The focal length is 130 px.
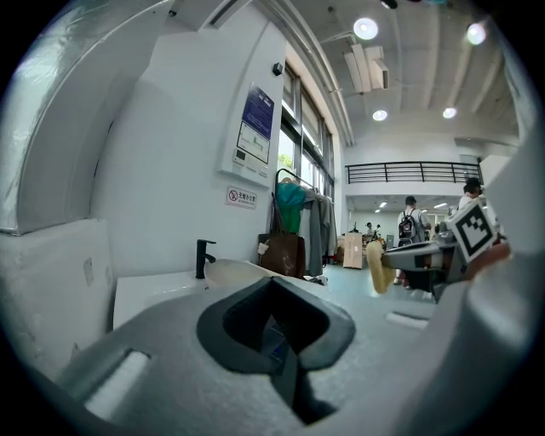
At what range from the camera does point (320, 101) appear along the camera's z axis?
113.62 inches

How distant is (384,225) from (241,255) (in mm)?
7059

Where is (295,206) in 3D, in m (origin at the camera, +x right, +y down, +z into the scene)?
(0.195, -0.077, 1.075)

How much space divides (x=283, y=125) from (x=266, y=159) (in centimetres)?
125.0

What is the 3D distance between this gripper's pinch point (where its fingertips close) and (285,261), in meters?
0.684

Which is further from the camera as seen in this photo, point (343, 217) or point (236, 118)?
point (343, 217)

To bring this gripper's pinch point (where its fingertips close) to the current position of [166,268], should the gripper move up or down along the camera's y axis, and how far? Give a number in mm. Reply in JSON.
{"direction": "down", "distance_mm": 189}

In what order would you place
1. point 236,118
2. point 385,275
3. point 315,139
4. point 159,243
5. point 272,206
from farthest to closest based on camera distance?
point 315,139
point 272,206
point 236,118
point 159,243
point 385,275

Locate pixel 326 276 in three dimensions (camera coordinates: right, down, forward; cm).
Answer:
(108.7, 121.2, 231.8)

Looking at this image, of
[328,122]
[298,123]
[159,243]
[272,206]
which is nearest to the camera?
[159,243]

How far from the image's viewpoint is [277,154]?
1050mm

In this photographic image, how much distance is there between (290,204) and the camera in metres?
1.070

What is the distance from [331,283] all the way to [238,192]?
7.235 feet

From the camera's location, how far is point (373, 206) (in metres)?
5.261

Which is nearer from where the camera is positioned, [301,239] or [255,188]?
[301,239]

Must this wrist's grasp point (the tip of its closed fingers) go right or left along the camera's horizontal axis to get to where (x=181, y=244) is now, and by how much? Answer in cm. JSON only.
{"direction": "left", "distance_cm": 43.8}

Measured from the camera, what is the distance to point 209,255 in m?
0.502

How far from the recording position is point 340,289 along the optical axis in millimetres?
1771

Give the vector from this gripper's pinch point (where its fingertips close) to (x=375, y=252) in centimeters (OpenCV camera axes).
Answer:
(17.3, 1.1, 7.5)

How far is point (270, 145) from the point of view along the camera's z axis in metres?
0.968

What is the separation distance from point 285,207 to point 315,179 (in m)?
1.977

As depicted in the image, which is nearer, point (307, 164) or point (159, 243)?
point (159, 243)

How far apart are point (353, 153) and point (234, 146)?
236.66 inches

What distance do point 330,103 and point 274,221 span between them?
14.762ft

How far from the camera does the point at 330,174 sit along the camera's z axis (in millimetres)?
3606

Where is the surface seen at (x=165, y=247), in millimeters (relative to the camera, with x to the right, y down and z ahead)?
(-474, 142, 472)

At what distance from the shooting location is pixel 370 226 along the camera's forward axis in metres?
4.985
